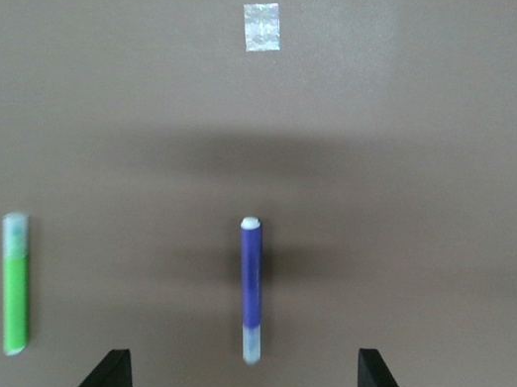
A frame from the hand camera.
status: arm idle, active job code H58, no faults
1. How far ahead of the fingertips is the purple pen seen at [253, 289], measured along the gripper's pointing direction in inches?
5.9 inches
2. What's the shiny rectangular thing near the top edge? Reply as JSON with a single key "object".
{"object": "small silvery patch, looks like a piece of foil or tape"}
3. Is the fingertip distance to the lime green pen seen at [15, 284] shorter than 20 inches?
yes
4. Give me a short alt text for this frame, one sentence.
Wrist camera view of two marker-like sticks and a shiny square patch on a plain surface.
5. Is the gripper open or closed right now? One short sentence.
The gripper is open, with its two fingers wide apart.
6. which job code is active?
H58
